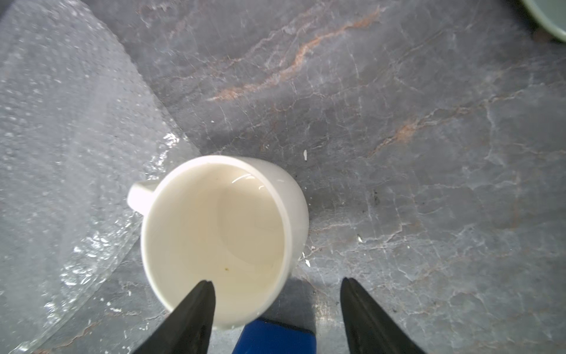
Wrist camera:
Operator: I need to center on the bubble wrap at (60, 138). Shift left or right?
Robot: Left
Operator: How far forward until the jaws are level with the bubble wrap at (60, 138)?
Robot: Approximately 15.8 centimetres
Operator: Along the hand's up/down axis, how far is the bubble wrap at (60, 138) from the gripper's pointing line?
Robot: Up by 2.2 centimetres
